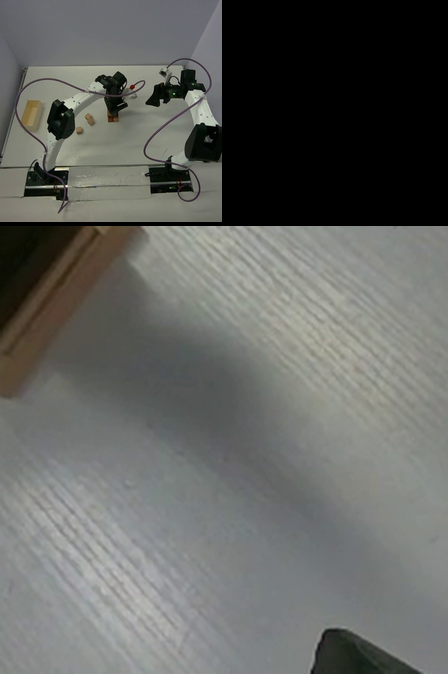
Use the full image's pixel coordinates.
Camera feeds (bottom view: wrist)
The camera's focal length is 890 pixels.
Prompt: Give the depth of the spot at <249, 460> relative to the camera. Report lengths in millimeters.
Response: Looks like 329 millimeters.

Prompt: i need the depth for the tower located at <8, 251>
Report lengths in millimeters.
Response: It's about 324 millimeters away.

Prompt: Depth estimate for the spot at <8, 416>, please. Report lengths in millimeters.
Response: The spot at <8, 416> sits about 364 millimeters away.

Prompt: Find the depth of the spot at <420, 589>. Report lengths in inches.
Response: About 12 inches from the camera.

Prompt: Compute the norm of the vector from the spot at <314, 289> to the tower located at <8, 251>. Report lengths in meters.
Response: About 0.11 meters apart.

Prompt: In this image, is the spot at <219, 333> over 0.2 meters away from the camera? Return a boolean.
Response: true

